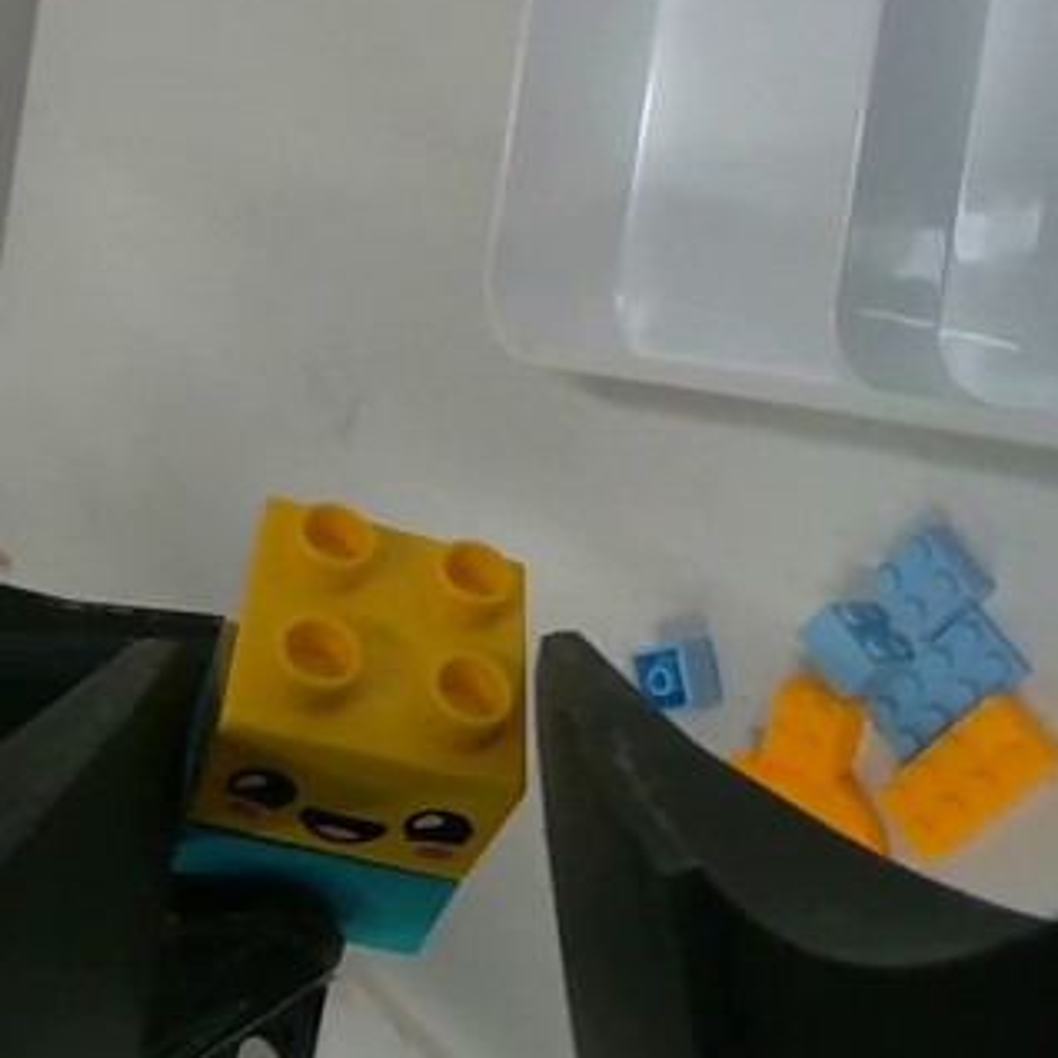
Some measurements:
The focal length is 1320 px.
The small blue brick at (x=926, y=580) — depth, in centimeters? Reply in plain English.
The small blue brick at (x=926, y=580) is at a depth of 24.6 cm.
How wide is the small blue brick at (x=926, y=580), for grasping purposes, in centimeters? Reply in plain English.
The small blue brick at (x=926, y=580) is roughly 1.8 cm across.
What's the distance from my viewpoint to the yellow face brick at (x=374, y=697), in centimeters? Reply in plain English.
The estimated depth of the yellow face brick at (x=374, y=697) from the camera is 13.0 cm.
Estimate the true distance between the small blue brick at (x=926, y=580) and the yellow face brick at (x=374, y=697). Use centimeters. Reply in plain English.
The estimated distance from the yellow face brick at (x=374, y=697) to the small blue brick at (x=926, y=580) is 15.4 cm.
